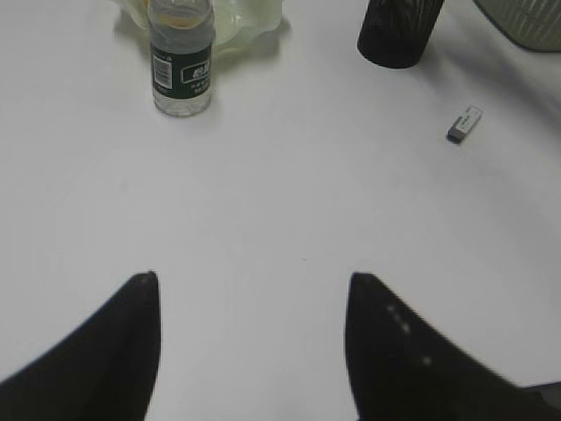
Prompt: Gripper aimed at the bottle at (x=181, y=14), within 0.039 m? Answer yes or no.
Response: no

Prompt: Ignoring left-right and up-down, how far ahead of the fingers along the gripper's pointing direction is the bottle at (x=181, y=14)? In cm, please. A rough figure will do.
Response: approx. 35 cm

